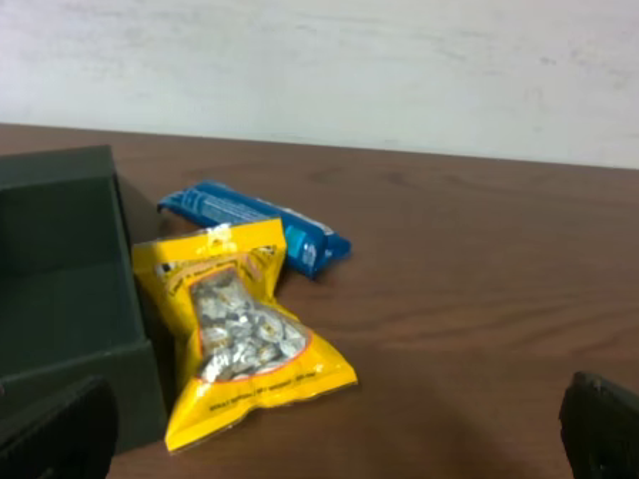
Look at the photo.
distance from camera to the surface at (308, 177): 53.5 centimeters
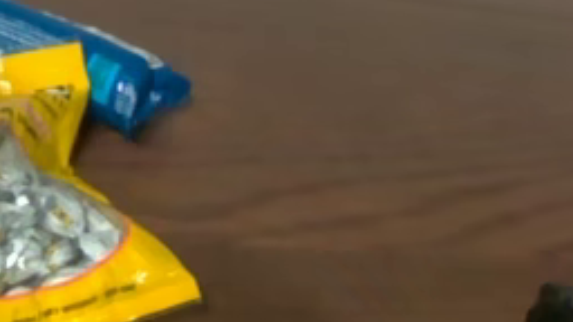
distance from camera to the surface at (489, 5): 56.7 centimeters
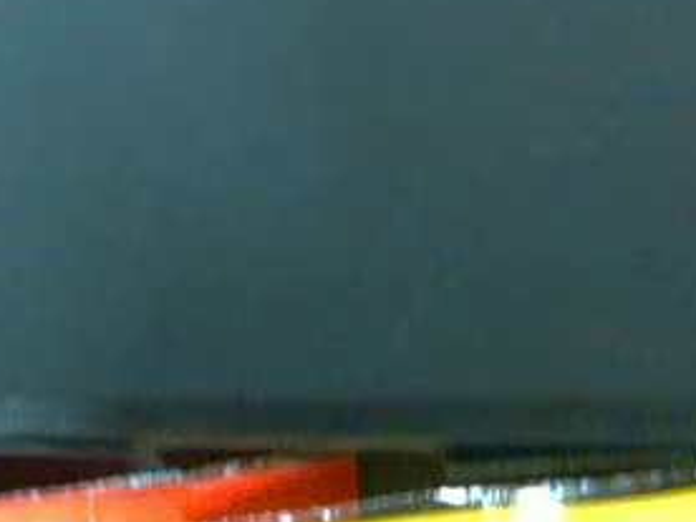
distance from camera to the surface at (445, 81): 13.8 centimeters
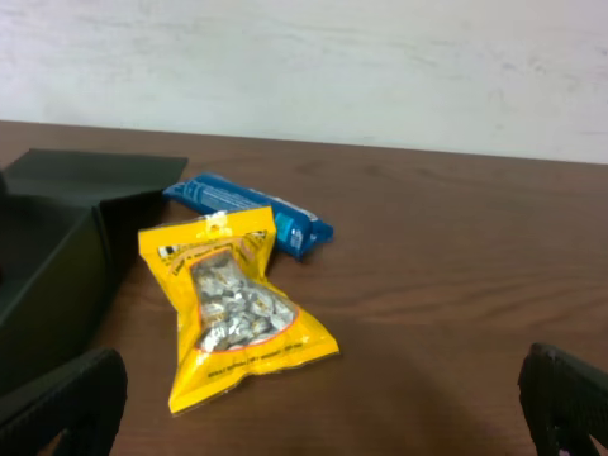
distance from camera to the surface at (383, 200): 48.5 centimeters
